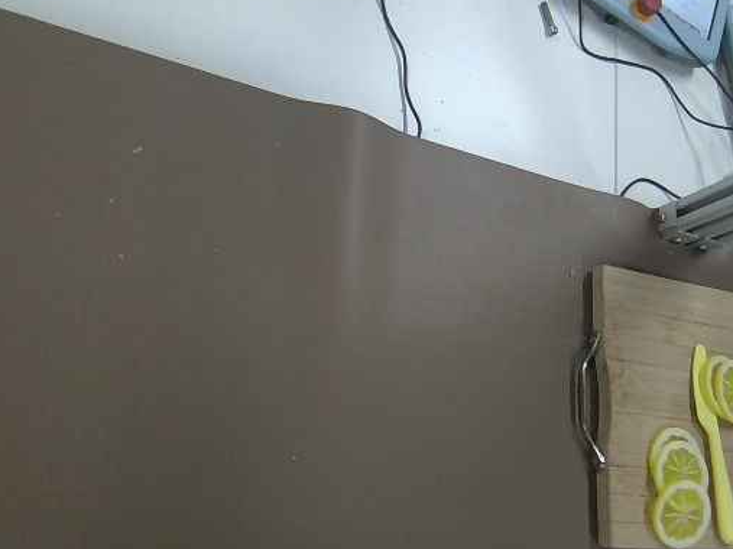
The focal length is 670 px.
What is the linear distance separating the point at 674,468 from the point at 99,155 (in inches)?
20.31

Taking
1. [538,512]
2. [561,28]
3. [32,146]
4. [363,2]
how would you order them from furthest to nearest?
[561,28] → [363,2] → [538,512] → [32,146]

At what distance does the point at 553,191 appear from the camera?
61.5 centimetres

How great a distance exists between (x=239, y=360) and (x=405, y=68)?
39.2 centimetres

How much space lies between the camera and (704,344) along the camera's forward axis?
24.17 inches

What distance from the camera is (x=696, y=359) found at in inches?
23.77

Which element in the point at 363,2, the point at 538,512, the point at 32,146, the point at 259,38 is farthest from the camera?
the point at 363,2

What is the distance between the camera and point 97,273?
0.456m

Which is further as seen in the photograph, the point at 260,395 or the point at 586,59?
the point at 586,59

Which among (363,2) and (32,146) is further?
(363,2)

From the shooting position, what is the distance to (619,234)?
631 mm

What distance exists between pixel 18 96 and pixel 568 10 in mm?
639

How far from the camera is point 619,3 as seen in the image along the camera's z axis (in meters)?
0.836

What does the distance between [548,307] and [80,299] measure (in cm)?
37.2

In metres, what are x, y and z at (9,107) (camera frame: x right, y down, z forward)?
(-0.239, -0.112, 0.463)

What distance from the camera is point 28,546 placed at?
40.1 centimetres

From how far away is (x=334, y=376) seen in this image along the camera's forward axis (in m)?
0.496

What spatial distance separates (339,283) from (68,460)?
219 mm

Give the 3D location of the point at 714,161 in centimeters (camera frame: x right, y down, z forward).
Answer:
(45.0, -14.7, 86.2)

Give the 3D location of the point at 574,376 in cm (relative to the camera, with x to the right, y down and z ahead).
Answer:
(18.0, 8.8, 57.3)

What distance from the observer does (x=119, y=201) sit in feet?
1.553

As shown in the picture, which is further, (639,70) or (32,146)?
(639,70)

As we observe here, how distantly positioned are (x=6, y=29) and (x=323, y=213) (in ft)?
0.820
